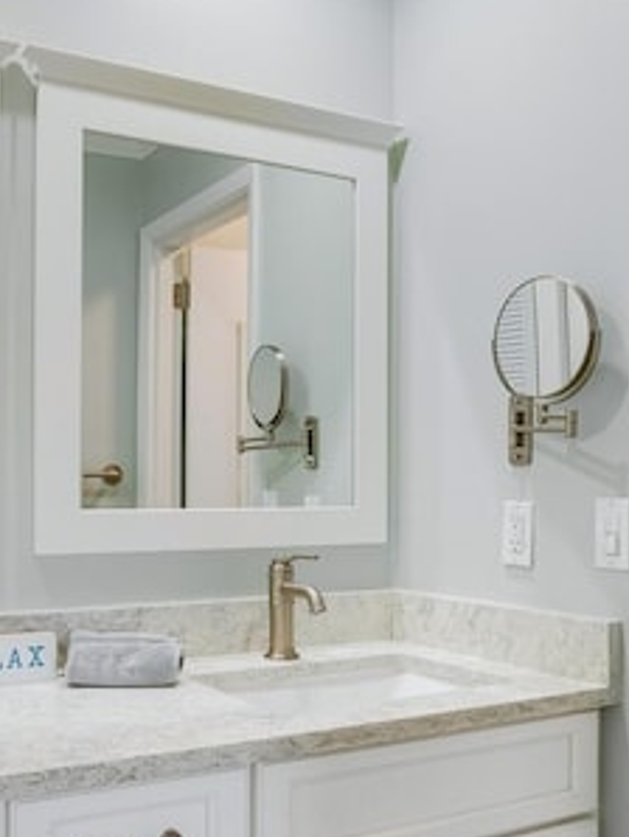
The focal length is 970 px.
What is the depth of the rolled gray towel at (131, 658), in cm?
167.9
